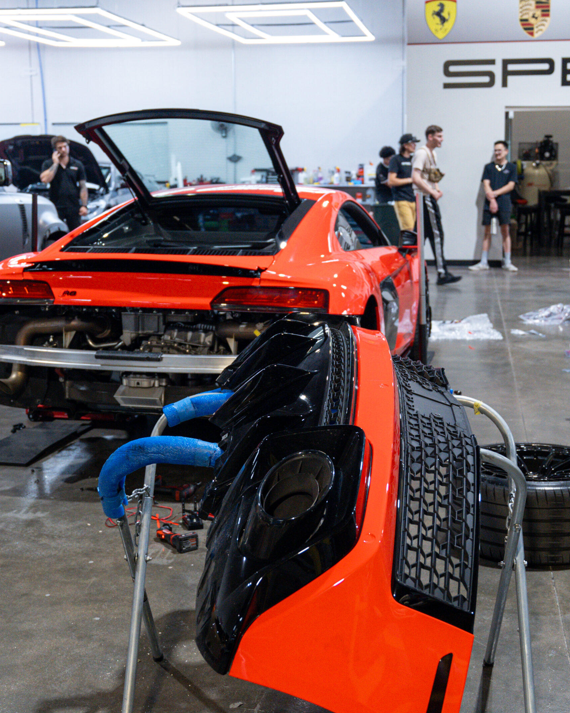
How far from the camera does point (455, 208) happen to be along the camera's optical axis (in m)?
12.8

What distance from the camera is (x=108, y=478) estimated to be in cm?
187

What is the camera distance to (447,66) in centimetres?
1241

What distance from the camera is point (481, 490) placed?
8.74 ft

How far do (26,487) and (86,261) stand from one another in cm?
117

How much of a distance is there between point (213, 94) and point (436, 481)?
15470mm

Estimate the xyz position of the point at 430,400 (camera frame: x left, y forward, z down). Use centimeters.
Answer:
(-32, 167, 10)

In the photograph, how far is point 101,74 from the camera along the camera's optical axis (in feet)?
52.2

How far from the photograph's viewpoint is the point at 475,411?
6.64 ft

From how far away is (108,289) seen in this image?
3.44 metres

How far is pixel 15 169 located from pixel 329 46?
22.6ft

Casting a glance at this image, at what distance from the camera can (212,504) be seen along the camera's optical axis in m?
1.59

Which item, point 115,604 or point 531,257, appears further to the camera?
point 531,257

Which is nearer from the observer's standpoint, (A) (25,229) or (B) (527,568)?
(B) (527,568)

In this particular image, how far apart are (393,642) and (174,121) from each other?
1547cm

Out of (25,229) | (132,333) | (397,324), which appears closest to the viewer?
(132,333)

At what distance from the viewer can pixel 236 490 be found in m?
1.41

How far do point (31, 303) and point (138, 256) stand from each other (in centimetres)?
54

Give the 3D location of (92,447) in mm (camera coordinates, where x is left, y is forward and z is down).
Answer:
(1079, 4315, 512)

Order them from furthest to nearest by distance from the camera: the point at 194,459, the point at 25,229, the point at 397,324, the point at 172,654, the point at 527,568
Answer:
the point at 25,229 > the point at 397,324 > the point at 527,568 > the point at 172,654 > the point at 194,459

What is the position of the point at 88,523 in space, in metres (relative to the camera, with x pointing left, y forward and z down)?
(0.86, 3.37, 0.73)

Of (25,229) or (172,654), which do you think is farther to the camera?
(25,229)

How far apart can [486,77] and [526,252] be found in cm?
390
